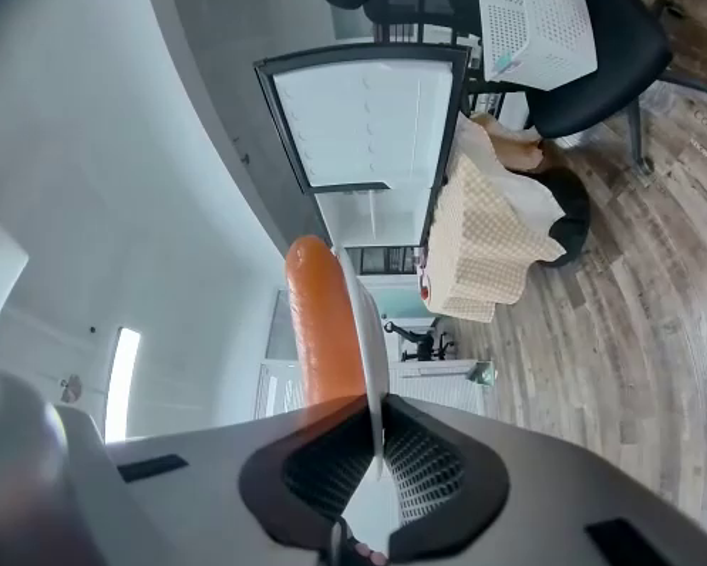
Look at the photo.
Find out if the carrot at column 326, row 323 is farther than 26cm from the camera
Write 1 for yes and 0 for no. 0
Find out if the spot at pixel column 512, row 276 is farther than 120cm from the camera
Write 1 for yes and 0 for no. 0
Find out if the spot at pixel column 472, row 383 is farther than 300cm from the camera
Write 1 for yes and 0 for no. 0
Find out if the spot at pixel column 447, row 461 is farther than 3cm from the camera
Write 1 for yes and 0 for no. 1
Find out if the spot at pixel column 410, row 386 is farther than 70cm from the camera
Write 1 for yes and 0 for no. 1
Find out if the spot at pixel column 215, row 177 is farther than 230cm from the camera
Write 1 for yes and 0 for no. 0
